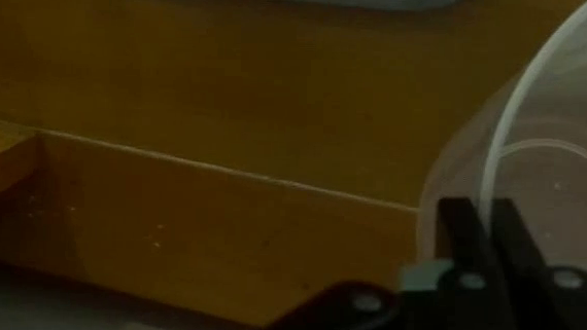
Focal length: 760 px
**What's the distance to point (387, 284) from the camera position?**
36.3 centimeters.

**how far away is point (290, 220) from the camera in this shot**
36.9 centimeters.

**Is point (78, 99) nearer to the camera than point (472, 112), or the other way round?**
Point (472, 112).

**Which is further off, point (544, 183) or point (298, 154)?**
Point (298, 154).

